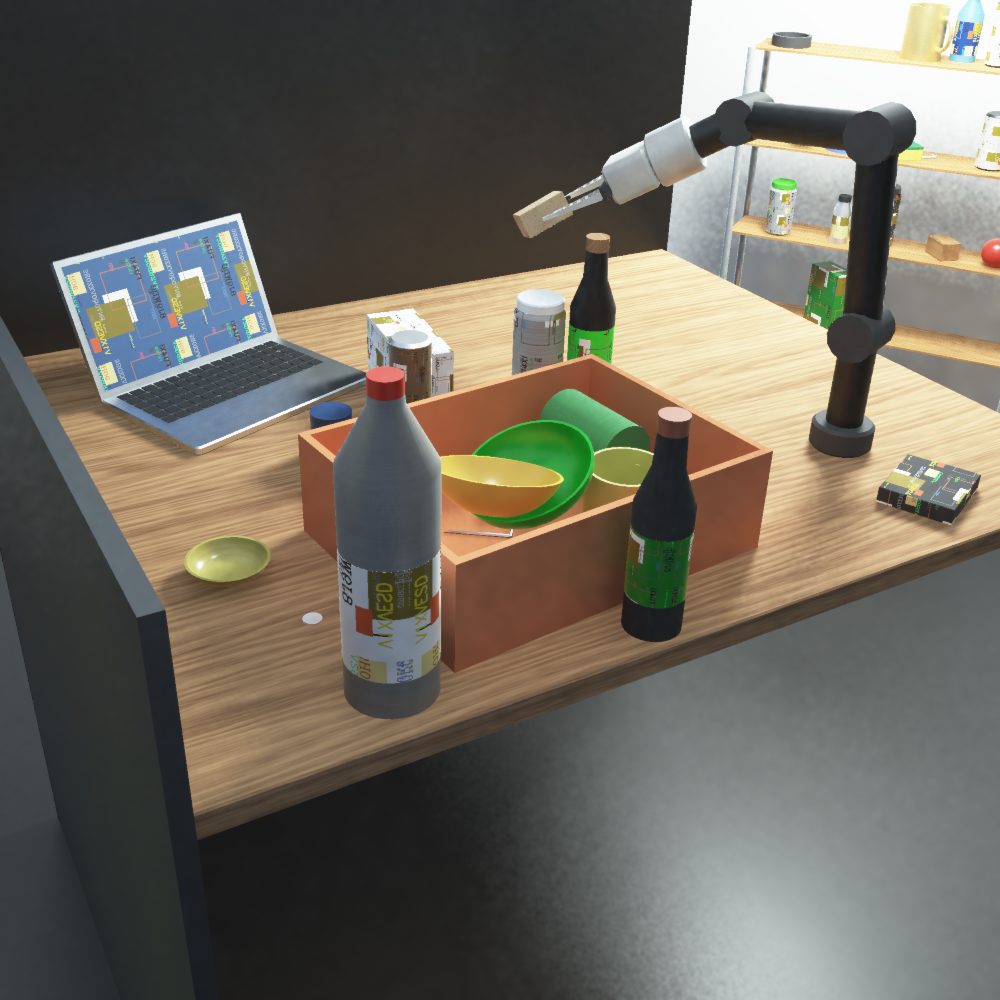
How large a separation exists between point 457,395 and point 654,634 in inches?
14.71

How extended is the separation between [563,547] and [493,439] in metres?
0.19

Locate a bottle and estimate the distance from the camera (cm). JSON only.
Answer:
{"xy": [593, 305], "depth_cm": 152.3}

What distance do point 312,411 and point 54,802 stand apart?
1.12 metres

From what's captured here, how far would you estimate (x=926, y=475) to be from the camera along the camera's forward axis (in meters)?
1.42

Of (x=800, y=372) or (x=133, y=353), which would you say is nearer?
(x=133, y=353)

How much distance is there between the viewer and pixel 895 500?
54.75 inches

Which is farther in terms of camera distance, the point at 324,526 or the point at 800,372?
the point at 800,372

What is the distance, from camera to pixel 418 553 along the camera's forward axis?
973 millimetres

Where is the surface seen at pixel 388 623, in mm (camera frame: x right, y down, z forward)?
(-93, 103, 997)

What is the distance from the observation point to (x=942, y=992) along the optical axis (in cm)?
184.9

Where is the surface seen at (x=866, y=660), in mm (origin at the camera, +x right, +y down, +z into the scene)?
(790, 346, 2573)

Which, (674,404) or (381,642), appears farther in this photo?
(674,404)

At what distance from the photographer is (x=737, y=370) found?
1727mm

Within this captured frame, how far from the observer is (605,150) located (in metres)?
2.04

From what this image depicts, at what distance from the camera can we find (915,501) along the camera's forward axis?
137.7 cm

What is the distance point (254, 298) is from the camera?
1726 millimetres

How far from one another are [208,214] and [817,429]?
36.15 inches

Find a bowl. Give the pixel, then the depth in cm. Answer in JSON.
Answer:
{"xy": [493, 494], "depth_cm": 112.7}
